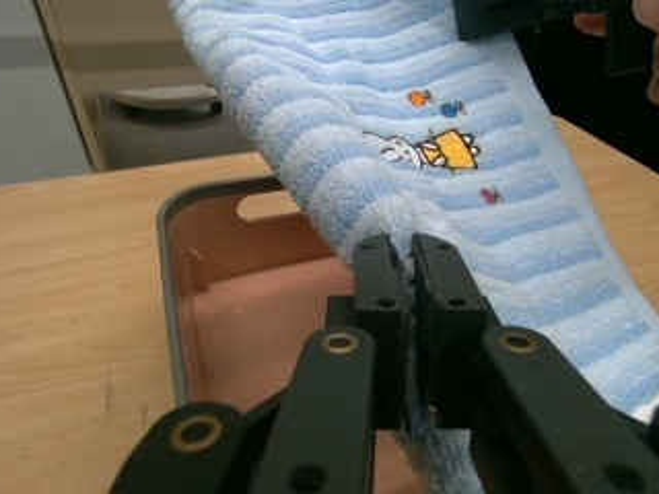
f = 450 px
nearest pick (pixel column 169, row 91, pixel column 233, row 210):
pixel column 233, row 210
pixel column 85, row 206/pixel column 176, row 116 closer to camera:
pixel column 85, row 206
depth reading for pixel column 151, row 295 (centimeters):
36.0
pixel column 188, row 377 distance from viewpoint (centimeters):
21.2
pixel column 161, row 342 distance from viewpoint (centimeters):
32.5
